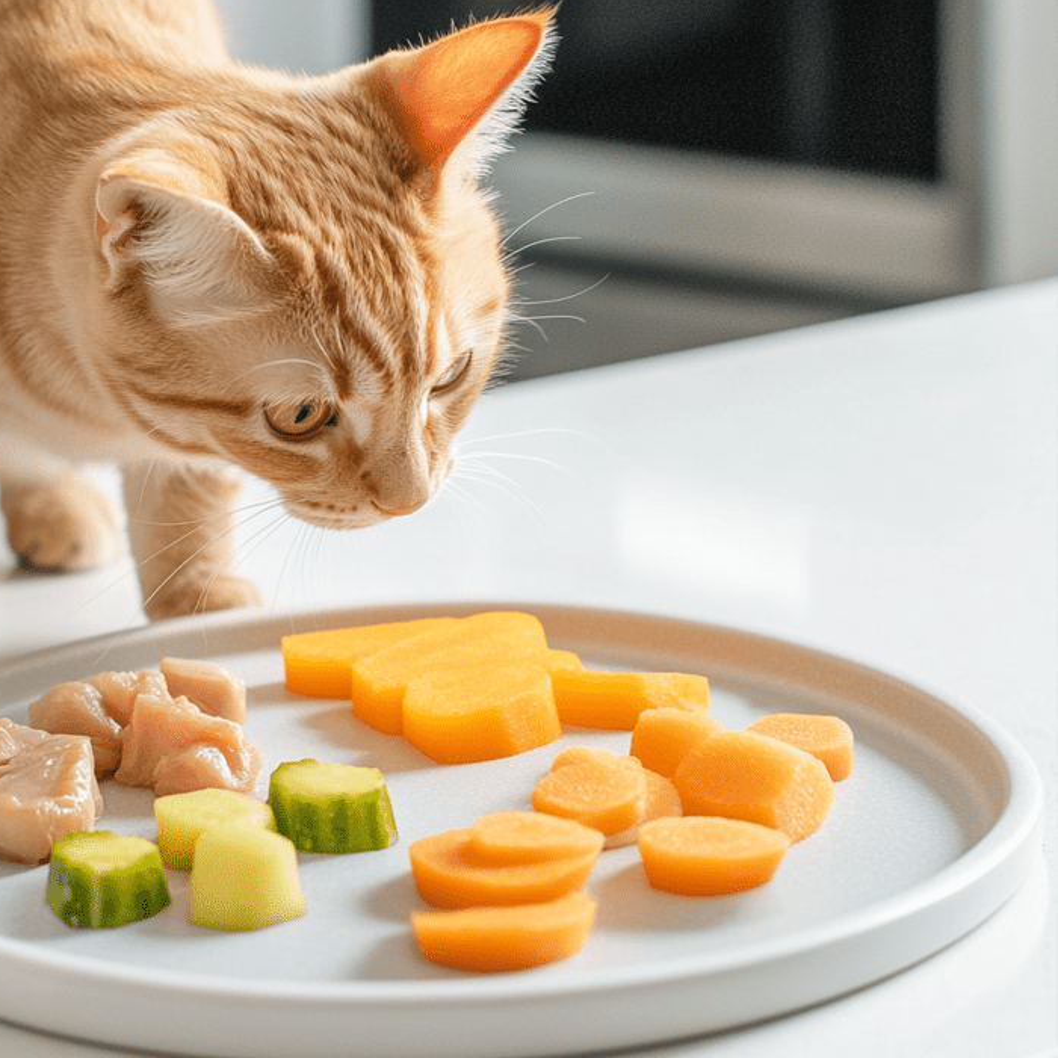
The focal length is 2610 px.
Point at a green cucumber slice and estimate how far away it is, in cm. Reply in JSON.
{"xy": [331, 806], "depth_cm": 55.6}
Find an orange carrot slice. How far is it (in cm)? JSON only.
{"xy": [488, 880], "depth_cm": 52.1}
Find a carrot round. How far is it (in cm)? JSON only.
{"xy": [505, 934], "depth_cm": 50.1}
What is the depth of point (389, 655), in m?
0.642
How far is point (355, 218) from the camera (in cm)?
62.8
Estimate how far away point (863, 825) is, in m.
0.563
